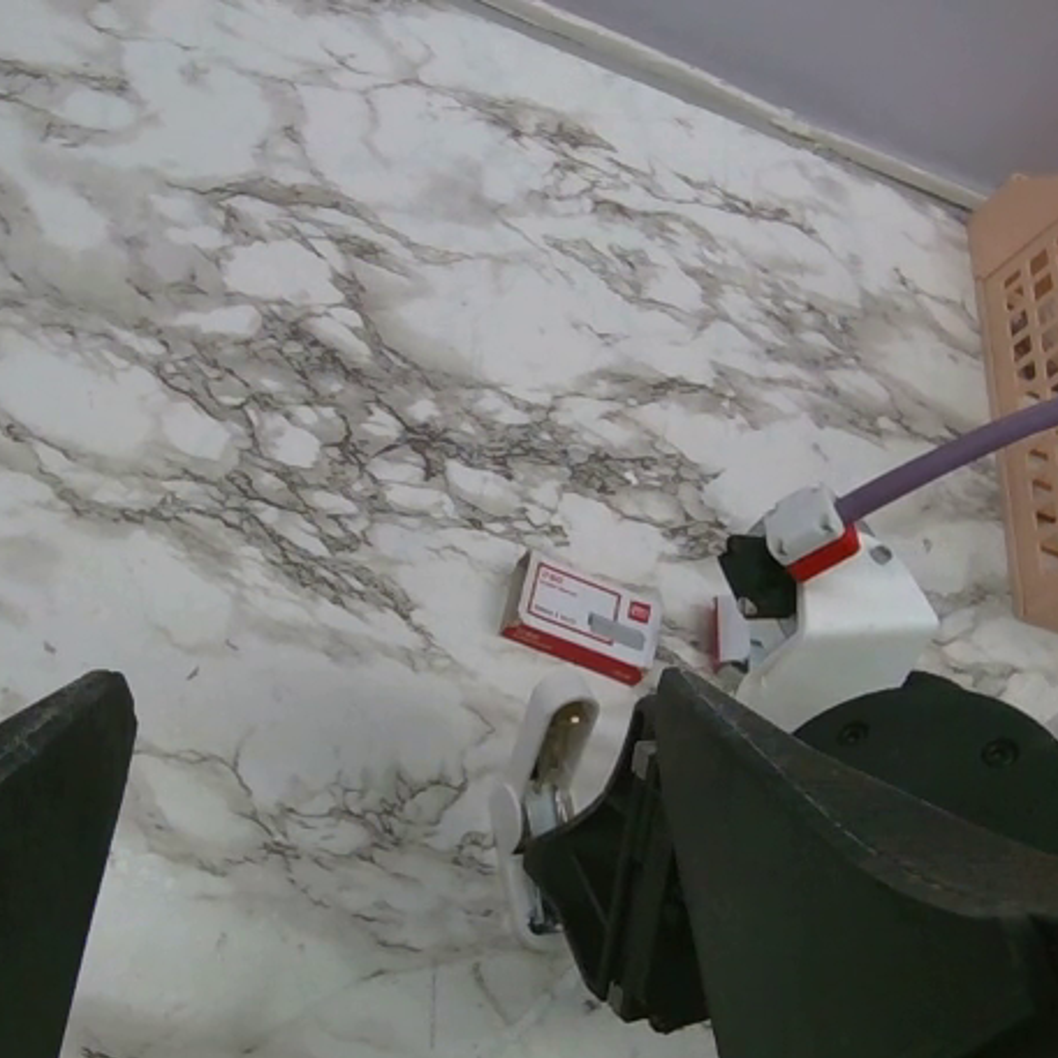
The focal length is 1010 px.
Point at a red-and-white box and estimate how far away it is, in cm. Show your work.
Location: (584, 619)
Edge pixels: (513, 591), (653, 647)
Apparent size = √((653 - 513)² + (647 - 591)²) = 151 px
Real size ≈ 6.9 cm
Depth = focal length · real size / apparent size = 1010 · 6.9 / 151 = 46.2 cm
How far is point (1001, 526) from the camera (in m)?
0.583
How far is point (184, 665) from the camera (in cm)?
40.0
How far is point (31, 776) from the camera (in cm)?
11.0
